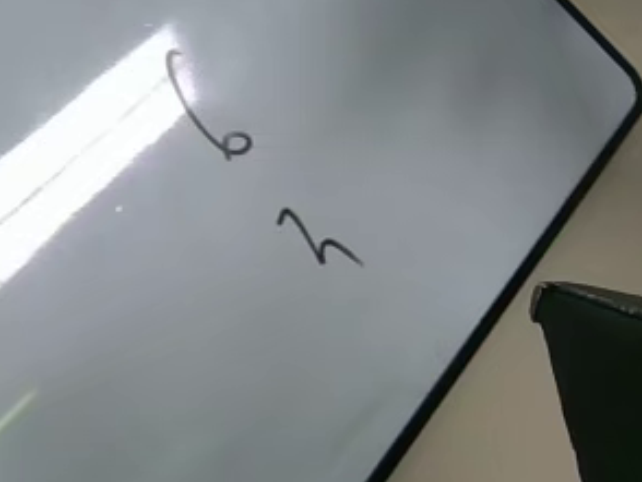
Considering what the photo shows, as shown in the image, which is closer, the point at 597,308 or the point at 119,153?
the point at 597,308

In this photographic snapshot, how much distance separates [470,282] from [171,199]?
10.0cm

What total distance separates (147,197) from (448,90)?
0.12 m

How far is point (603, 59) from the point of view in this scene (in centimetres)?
33.8

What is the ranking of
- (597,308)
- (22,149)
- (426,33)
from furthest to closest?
(426,33)
(22,149)
(597,308)

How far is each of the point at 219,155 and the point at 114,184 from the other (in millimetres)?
33

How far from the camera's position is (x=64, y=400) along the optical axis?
20.0cm

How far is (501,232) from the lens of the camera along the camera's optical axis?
0.945 feet

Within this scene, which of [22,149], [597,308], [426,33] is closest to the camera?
[597,308]

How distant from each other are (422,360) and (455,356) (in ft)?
0.04

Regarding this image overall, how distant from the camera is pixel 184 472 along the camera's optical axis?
211 mm

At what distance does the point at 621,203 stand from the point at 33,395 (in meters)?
0.21

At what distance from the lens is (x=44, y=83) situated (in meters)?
0.22

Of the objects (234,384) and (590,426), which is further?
(234,384)

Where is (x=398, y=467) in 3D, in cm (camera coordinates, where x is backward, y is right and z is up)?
(-26.9, 2.3, -6.9)

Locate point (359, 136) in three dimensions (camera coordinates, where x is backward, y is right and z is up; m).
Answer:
(-0.268, 0.011, 0.032)

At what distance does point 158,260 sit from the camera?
22.3cm

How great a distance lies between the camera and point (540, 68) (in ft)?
1.04

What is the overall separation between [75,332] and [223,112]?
0.08 meters

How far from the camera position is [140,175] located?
227mm

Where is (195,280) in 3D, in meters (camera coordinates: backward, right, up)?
(-0.227, -0.033, -0.011)

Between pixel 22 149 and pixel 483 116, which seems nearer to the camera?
pixel 22 149

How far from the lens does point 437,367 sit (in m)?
0.26
